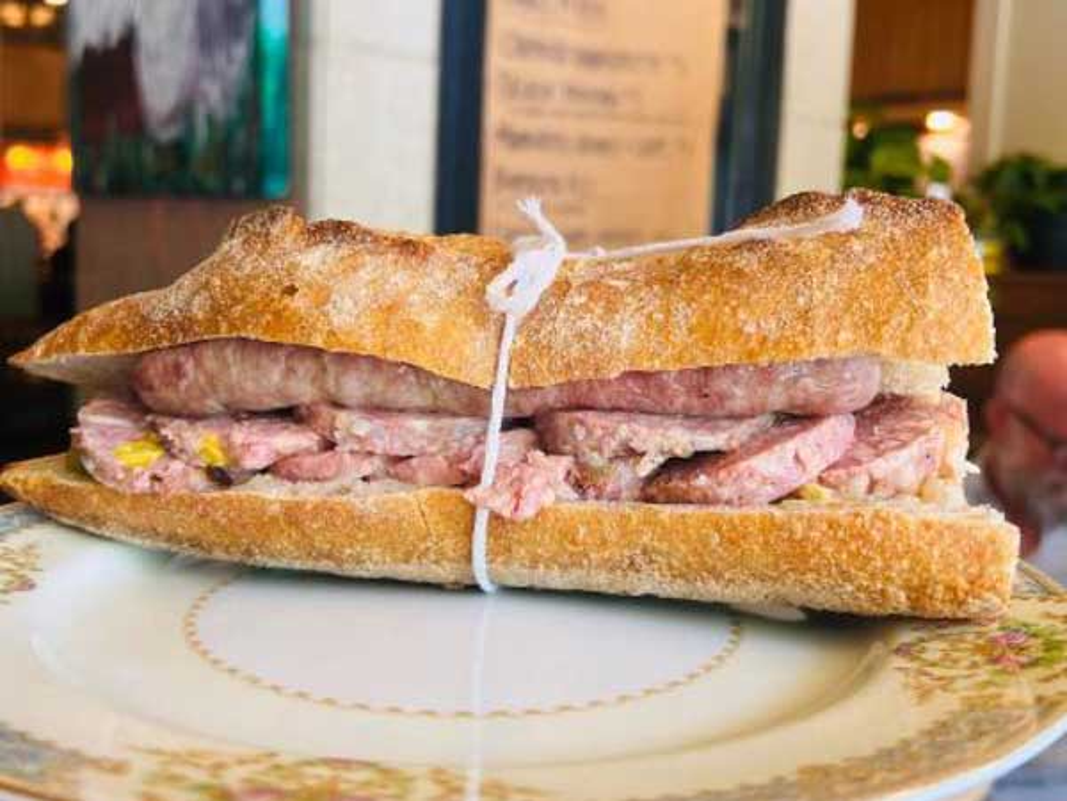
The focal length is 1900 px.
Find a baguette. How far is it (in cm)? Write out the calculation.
Pixel: (580, 312)
Edge pixels: (18, 355), (978, 291)
Size in the image = sqrt((978 - 18)**2 + (355 - 291)**2) = 962 px
True size ~ 19.5 cm
Depth = focal length * true size / size in the image = 1900 * 19.5 / 962 = 38.5 cm
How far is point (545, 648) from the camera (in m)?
0.365
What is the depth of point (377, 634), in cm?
37.1
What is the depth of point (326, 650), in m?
0.362
